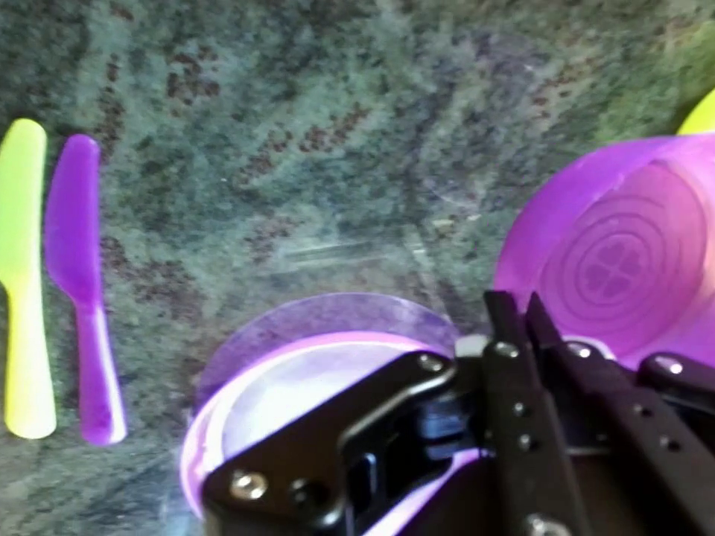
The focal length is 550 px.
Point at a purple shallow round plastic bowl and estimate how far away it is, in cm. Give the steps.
Pixel: (327, 337)
Opposite edges: (181, 447), (406, 300)
Apparent size = sqrt((406 - 181)^2 + (447 - 300)^2) = 269 px
Physical size ≈ 14.3 cm
Distance from the camera = focal length * physical size / apparent size = 550 * 14.3 / 269 = 29.2 cm
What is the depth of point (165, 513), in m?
0.345
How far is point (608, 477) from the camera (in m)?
0.089
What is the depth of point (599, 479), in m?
0.089
